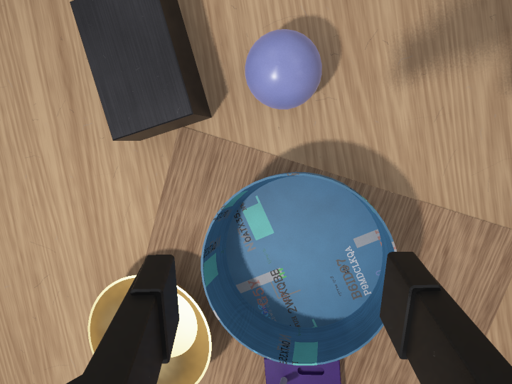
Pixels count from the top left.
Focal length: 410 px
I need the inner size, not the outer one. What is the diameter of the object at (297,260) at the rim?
approx. 139mm
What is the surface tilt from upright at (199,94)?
approx. 0 deg
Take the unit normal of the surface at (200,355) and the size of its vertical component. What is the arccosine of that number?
approx. 51 deg
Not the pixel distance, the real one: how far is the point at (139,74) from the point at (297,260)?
approx. 193mm
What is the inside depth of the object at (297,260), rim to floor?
approx. 50mm
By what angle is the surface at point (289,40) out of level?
approx. 39 deg
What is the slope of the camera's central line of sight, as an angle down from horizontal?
approx. 77 deg
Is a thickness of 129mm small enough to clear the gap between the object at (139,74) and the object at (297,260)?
nope
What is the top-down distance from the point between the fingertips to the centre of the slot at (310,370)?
approx. 149mm
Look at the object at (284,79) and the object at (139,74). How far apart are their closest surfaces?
approx. 42mm
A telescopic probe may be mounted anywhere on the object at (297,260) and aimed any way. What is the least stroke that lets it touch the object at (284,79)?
approx. 47mm
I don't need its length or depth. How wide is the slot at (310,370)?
approx. 7mm
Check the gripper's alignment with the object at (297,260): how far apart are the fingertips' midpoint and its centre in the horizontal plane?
approx. 50mm
